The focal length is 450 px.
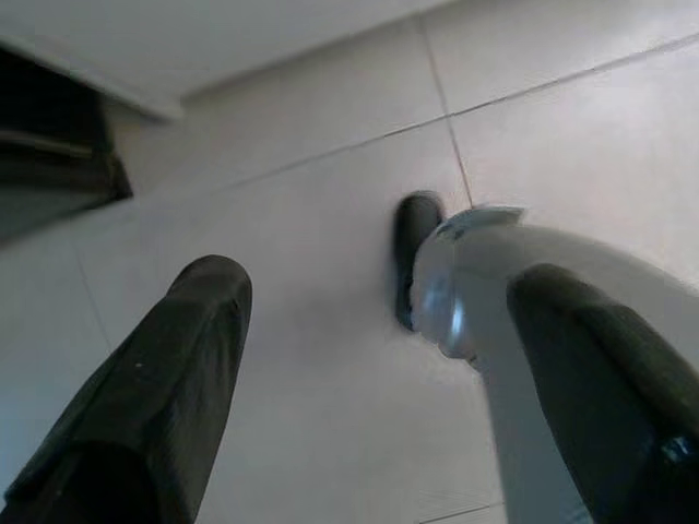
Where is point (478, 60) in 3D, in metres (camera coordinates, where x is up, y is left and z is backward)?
(0.255, -0.160, -0.564)

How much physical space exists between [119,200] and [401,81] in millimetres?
416

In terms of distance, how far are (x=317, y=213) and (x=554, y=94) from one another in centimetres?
34.1

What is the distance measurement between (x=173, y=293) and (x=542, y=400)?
77mm

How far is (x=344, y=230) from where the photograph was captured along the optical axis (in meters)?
0.606

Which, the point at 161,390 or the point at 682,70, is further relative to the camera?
the point at 682,70

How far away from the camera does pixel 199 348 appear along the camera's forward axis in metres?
0.067

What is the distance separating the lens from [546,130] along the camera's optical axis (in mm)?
572

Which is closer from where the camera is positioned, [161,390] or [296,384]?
[161,390]

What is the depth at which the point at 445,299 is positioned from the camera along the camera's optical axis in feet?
0.981

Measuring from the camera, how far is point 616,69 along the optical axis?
55.3cm

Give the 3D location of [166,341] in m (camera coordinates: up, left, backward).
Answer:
(-0.012, 0.028, -0.067)

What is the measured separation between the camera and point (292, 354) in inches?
25.09

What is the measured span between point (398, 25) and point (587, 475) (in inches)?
23.28

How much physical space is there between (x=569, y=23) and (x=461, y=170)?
21.8 cm

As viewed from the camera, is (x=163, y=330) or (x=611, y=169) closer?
(x=163, y=330)

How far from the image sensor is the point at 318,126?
0.586 metres

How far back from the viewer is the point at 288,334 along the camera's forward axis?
0.632m

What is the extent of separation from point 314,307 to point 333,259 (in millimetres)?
74

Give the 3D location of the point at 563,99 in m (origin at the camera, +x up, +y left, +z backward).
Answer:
(0.205, -0.267, -0.564)

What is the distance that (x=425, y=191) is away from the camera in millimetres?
595
